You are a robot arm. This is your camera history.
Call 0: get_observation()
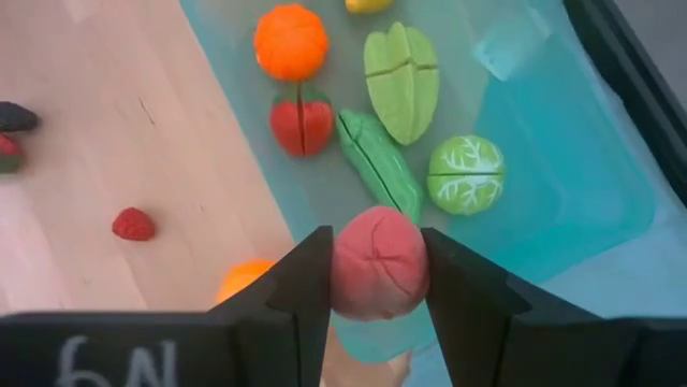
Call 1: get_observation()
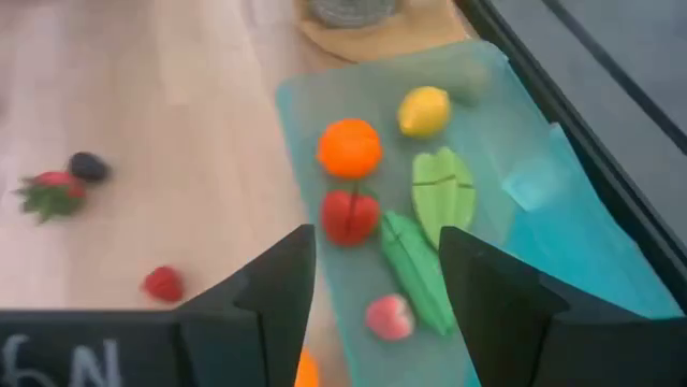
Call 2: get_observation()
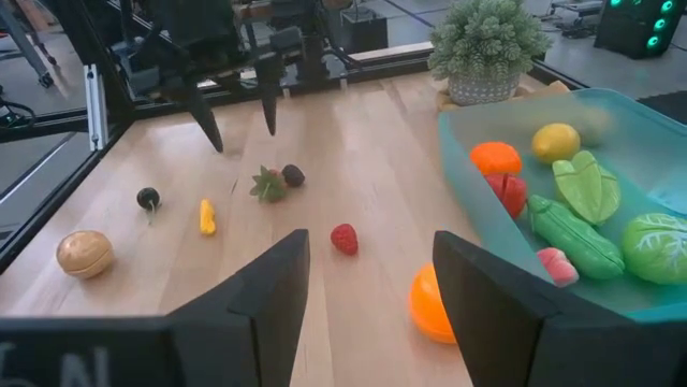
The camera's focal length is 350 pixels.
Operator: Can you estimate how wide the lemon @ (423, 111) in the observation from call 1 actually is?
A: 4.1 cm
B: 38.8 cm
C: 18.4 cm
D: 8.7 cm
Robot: A
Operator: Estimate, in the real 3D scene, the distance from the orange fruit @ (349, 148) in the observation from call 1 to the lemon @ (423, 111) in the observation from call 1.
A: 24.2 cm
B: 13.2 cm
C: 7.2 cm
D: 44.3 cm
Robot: C
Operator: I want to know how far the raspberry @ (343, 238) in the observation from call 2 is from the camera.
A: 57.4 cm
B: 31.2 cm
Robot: B
